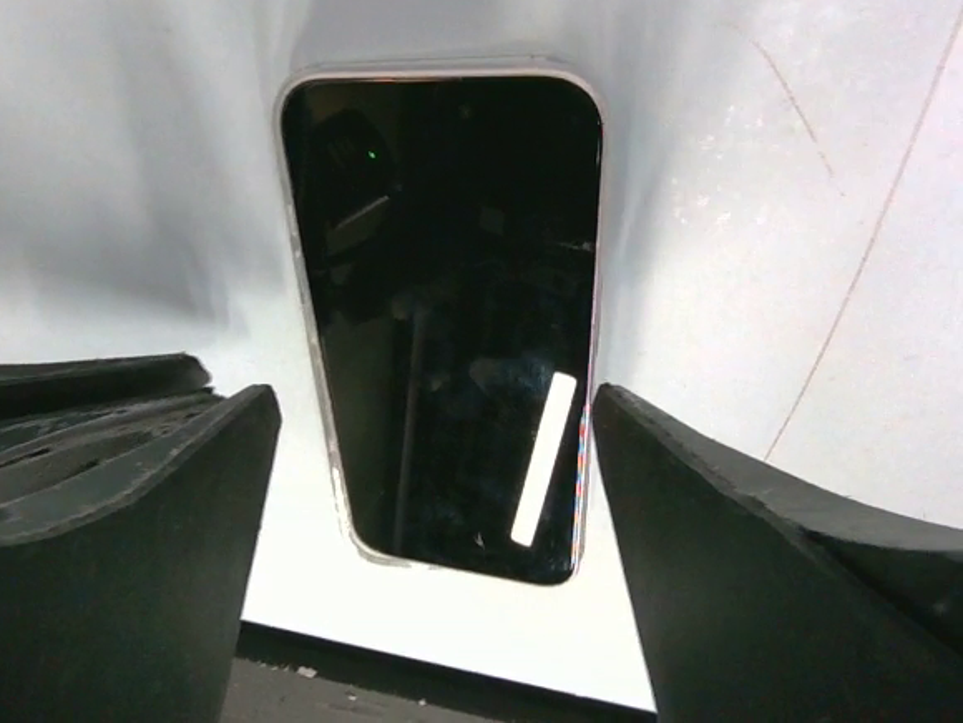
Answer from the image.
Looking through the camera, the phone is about 169 mm away.
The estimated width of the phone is 73 mm.
